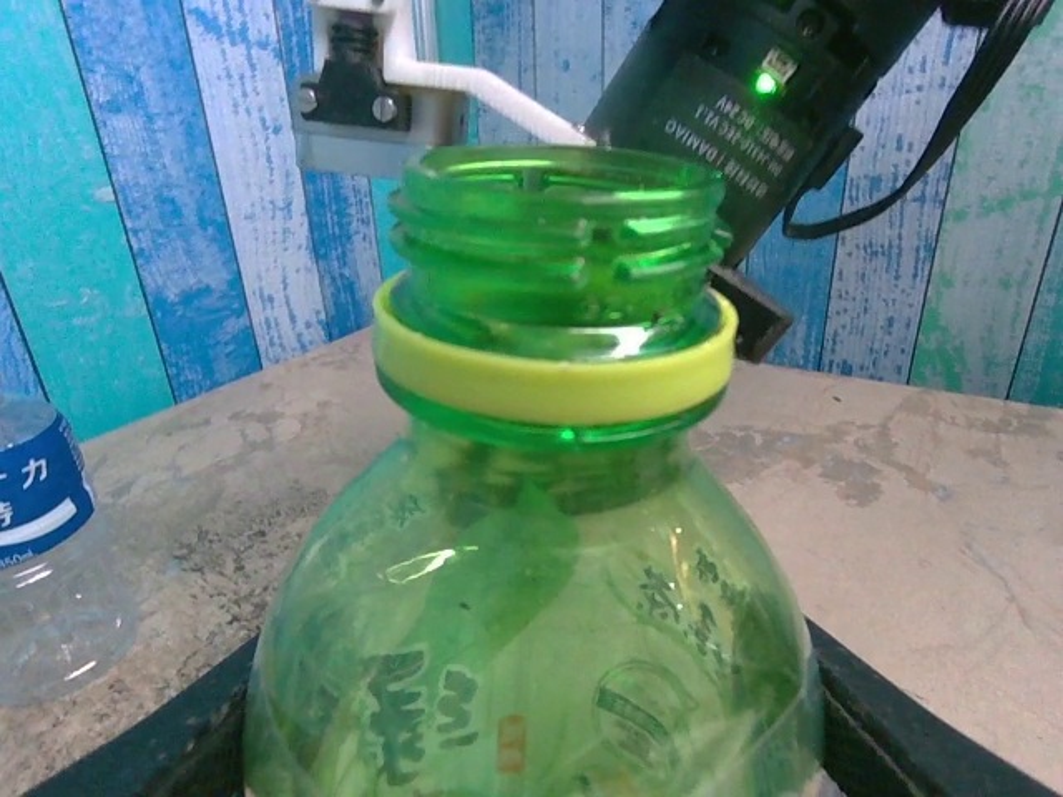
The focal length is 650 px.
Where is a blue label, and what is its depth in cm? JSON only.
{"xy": [45, 497], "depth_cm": 25.3}
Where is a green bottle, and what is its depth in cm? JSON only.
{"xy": [533, 606], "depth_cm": 6.1}
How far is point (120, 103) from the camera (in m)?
0.51
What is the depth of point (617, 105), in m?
0.16
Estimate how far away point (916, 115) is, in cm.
54.1
